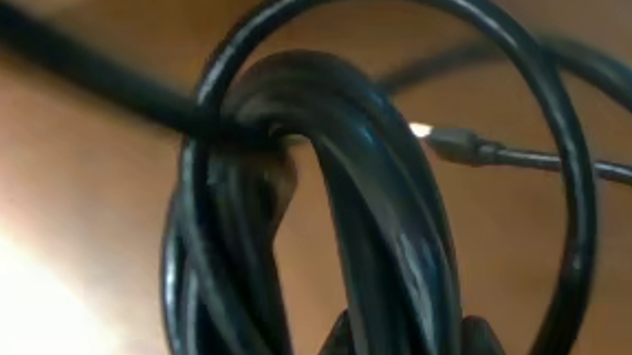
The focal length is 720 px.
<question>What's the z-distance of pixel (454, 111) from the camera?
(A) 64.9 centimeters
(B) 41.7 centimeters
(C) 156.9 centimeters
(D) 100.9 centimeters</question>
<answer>A</answer>
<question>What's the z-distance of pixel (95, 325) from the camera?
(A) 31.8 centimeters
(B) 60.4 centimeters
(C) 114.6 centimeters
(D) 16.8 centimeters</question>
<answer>B</answer>
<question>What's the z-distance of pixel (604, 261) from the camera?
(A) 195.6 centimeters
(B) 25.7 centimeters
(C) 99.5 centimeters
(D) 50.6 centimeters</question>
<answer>D</answer>
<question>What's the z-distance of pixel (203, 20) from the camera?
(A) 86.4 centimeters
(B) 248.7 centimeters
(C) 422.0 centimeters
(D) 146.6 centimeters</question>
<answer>A</answer>
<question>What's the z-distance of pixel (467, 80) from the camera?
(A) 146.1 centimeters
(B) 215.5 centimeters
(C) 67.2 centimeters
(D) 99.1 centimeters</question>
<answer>C</answer>
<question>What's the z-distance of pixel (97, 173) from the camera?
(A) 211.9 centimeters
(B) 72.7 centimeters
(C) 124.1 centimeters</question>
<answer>B</answer>
